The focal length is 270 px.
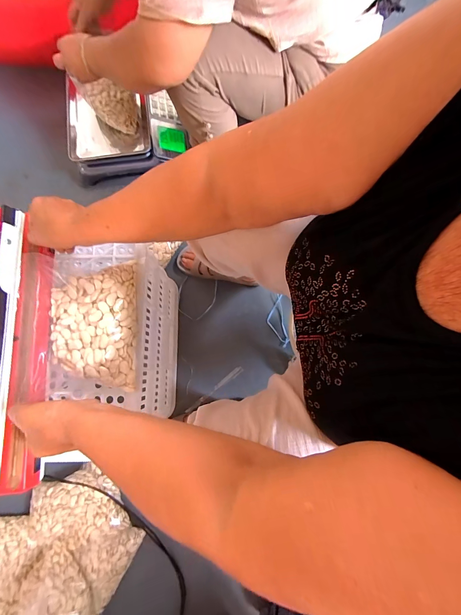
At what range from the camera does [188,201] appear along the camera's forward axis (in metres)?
0.32

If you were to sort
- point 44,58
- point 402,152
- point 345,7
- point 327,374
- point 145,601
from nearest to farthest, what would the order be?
1. point 402,152
2. point 327,374
3. point 345,7
4. point 145,601
5. point 44,58

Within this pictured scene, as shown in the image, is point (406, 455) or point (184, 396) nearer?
point (406, 455)

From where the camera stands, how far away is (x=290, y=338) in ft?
2.52

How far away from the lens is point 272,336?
2.561 ft

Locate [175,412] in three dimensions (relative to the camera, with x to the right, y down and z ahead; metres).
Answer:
(-0.146, 0.282, 0.722)

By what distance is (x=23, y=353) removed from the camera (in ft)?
1.35

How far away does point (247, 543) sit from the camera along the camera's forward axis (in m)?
0.20

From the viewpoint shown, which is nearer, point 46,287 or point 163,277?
point 46,287

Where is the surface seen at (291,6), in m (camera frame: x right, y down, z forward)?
(0.104, -0.513, 0.458)

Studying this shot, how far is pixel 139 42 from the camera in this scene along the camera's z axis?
0.43m

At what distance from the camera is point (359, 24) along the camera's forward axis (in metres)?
0.52

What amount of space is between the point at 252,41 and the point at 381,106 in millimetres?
476

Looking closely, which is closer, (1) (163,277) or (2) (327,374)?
(2) (327,374)

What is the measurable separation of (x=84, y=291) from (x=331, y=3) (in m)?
0.65

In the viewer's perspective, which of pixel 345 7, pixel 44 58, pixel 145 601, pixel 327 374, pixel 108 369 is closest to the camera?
pixel 327 374

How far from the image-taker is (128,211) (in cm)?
34.7

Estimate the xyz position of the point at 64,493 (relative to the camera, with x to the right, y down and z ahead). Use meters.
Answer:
(-0.397, 0.445, 0.644)

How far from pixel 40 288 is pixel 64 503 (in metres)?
0.54

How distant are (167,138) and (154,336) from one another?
2.095ft

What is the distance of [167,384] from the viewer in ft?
2.32

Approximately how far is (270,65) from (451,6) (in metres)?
0.49

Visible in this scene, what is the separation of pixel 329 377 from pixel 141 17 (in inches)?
23.10
